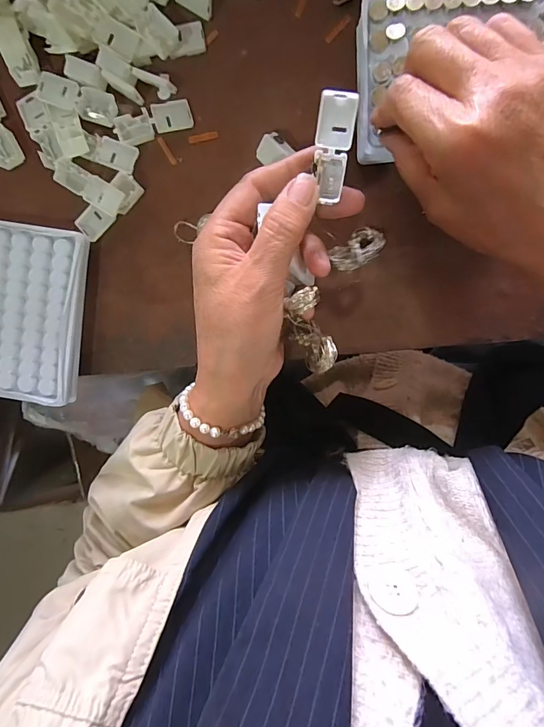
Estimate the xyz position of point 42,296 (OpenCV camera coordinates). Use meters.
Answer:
(-0.172, -0.051, 0.297)

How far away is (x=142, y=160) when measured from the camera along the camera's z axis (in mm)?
298

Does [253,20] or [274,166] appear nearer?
[274,166]

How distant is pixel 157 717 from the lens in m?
0.164

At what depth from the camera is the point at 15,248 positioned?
295mm

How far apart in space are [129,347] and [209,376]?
4.52 inches

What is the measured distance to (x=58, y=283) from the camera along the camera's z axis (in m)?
0.295

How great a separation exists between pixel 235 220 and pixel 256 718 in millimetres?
236

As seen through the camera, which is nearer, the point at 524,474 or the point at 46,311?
the point at 524,474

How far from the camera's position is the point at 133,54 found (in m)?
0.275

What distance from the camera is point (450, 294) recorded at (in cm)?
30.4

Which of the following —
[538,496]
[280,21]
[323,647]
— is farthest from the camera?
[280,21]

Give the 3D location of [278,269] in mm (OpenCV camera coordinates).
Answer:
(4, -51, 214)

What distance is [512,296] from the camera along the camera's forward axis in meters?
0.300

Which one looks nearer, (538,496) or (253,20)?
(538,496)

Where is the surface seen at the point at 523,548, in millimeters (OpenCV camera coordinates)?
(123, 90, 193)

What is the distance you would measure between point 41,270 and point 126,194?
3.36 inches

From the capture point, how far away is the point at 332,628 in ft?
0.598

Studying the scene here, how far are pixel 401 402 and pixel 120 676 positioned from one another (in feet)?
0.945

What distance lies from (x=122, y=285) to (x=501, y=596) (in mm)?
317

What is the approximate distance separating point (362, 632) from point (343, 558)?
3.4 centimetres

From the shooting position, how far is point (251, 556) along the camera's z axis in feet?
0.722

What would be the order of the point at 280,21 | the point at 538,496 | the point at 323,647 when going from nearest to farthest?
the point at 323,647, the point at 538,496, the point at 280,21
